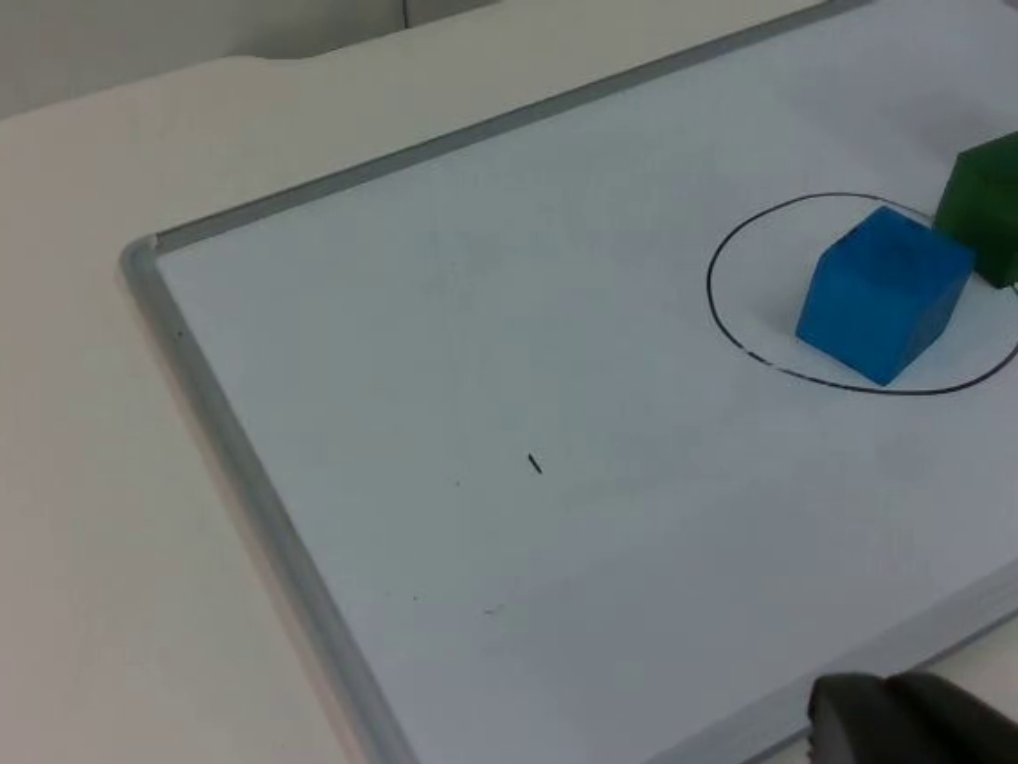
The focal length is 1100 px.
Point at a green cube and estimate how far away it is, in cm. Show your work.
Location: (986, 202)
Edges: (975, 148), (975, 272)
Apparent span = 272 − 148 = 124 px
Actual span ≈ 5.9 cm
Distance = focal length × actual span ÷ apparent span = 1100 × 5.9 ÷ 124 = 52.3 cm
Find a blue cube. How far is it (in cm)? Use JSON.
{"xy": [884, 297], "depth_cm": 47.7}
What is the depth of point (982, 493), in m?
0.467
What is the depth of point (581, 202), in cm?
60.4
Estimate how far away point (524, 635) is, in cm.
43.3
